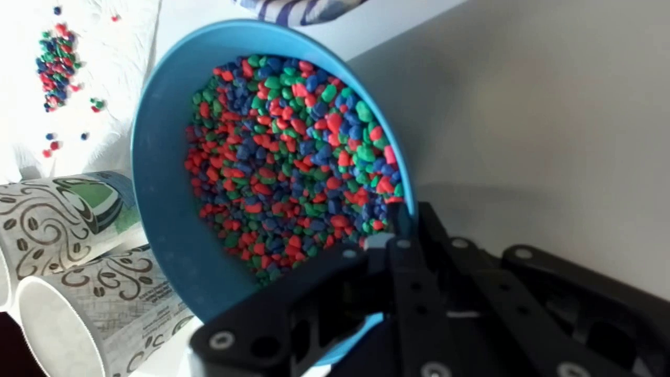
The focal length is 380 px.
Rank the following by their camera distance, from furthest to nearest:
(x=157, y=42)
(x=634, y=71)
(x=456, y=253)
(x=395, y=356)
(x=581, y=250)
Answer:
(x=157, y=42)
(x=581, y=250)
(x=634, y=71)
(x=456, y=253)
(x=395, y=356)

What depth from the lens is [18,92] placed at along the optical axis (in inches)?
15.32

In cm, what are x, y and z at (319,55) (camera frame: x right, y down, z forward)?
(-0.8, -5.7, 16.3)

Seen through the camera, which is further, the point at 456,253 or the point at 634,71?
the point at 634,71

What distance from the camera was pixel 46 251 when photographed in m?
0.255

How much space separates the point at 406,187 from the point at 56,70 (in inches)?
14.23

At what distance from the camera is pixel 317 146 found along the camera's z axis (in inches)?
7.88

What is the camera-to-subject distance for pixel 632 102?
16.7 centimetres

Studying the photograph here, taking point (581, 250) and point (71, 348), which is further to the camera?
point (71, 348)

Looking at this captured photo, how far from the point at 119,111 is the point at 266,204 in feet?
0.619

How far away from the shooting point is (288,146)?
8.19 inches

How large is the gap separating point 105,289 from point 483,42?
0.251 metres

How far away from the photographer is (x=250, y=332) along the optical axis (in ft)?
0.288

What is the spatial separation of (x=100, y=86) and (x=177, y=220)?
16.6 centimetres

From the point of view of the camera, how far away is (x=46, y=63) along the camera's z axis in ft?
1.160

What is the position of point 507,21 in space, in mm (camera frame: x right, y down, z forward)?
(79, -79, 179)

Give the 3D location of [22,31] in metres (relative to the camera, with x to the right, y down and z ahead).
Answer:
(-0.292, -0.147, 0.356)

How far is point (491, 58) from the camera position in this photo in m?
0.186

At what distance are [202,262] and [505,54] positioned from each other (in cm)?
21.1

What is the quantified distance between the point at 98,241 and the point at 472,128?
278 mm

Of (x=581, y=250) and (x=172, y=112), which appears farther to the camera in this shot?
(x=172, y=112)

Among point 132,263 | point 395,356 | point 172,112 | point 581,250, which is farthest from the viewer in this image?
point 132,263

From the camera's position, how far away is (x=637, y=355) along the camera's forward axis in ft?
0.304
